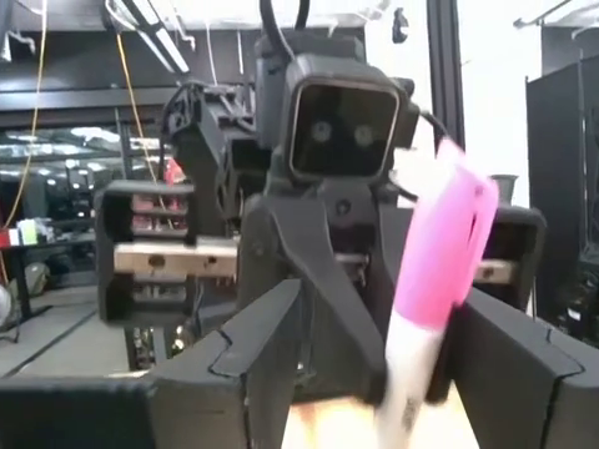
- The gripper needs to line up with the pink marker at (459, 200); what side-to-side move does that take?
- Right 0.014 meters
